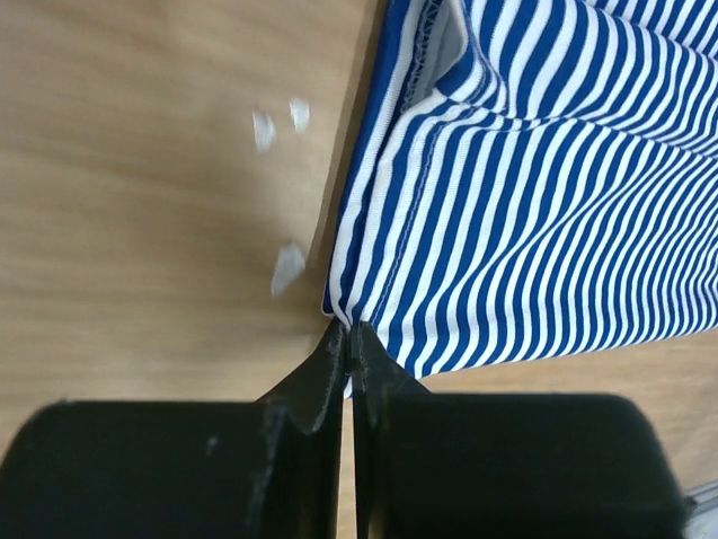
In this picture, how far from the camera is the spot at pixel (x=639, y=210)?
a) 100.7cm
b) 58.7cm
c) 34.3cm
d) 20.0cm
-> d
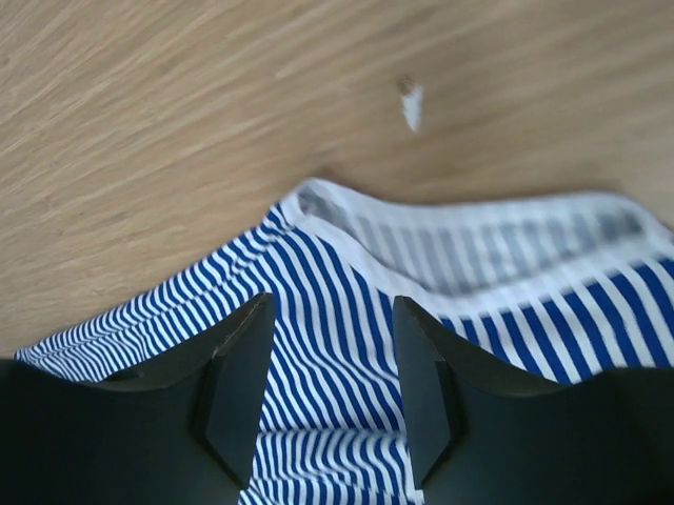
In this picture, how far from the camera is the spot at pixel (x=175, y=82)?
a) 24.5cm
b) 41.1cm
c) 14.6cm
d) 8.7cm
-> a
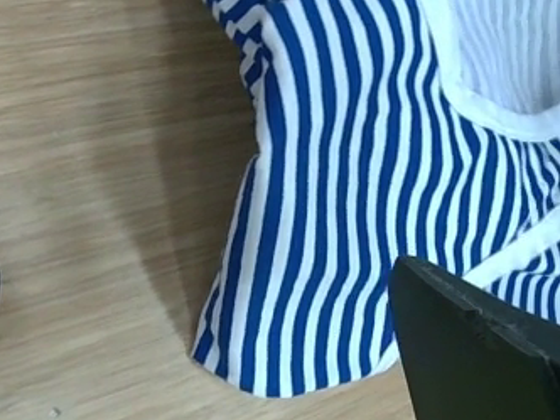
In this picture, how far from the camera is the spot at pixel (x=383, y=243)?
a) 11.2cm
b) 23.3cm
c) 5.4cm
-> b
